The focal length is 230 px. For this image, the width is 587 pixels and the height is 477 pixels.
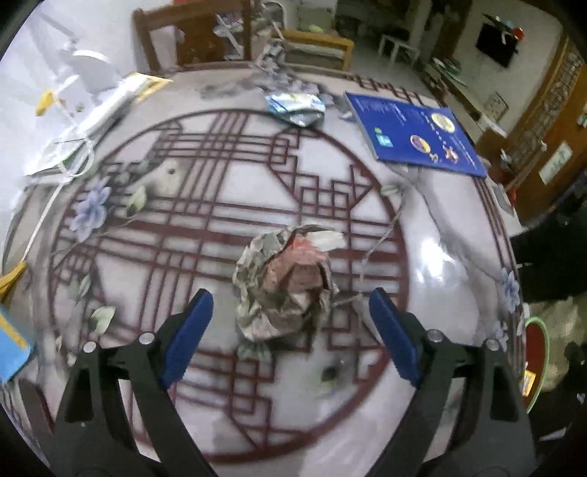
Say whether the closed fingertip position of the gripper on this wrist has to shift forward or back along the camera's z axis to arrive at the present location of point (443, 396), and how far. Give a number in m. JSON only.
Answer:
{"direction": "back", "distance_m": 0.090}

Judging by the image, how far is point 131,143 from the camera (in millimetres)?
258

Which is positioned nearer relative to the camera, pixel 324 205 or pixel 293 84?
pixel 324 205

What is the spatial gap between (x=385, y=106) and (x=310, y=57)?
5.307ft

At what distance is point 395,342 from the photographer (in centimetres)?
7.9

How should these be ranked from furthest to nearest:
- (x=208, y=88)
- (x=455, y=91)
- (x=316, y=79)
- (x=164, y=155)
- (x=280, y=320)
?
(x=455, y=91), (x=316, y=79), (x=208, y=88), (x=164, y=155), (x=280, y=320)

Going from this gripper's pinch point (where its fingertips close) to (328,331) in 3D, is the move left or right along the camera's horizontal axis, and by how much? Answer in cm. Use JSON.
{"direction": "right", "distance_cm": 2.9}

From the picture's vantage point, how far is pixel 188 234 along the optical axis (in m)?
0.198

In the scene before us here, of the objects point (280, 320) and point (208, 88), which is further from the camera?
point (208, 88)

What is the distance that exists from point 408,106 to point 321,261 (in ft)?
1.329

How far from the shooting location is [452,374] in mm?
48

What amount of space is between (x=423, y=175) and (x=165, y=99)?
0.453 meters

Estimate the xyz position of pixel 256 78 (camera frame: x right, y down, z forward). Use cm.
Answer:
(-6.9, -29.6, 36.5)

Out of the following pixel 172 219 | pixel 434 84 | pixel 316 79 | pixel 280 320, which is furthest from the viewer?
pixel 434 84

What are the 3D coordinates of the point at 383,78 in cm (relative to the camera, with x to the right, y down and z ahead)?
(116.5, -193.6, 222.4)

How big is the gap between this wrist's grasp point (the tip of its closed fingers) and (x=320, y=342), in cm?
6.7

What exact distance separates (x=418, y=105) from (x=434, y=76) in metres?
3.240

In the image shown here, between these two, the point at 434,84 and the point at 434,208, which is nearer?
the point at 434,208

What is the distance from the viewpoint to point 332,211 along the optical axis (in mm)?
224

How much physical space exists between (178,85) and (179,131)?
0.188m

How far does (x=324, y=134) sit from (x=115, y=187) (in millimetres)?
285

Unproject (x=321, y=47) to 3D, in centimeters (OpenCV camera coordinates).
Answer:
(23.3, -144.7, 134.2)

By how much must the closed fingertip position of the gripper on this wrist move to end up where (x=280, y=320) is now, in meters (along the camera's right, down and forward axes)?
(-0.007, 0.023, 0.006)

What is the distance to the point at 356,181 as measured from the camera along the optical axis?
248 millimetres

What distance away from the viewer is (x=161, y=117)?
0.951 ft

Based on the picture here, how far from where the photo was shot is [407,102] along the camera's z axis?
15.19 inches

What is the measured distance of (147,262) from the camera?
0.180 m
